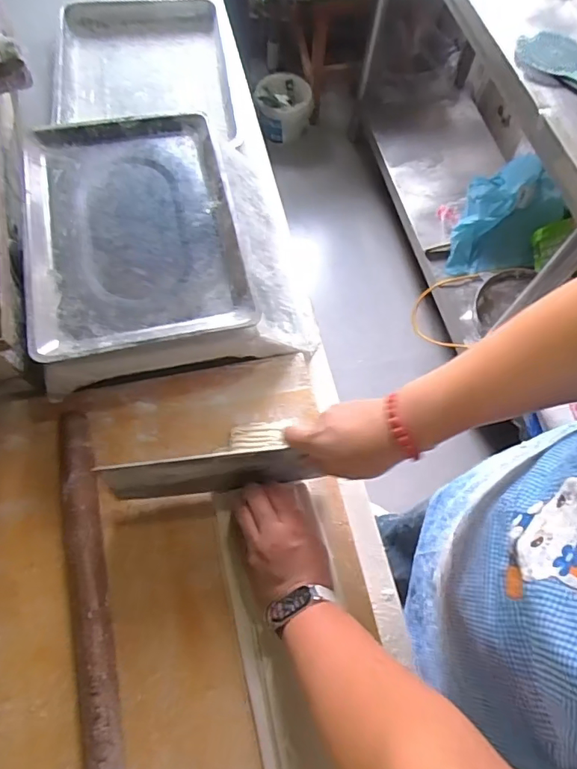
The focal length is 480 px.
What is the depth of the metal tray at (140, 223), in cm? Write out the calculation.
Edge pixels: (129, 117), (129, 348)
Real size ≈ 27.4 cm
Size in pixels = 348 - 117 = 231 px
Distance from the camera = focal length * real size / size in pixels = 480 * 27.4 / 231 = 56.9 cm
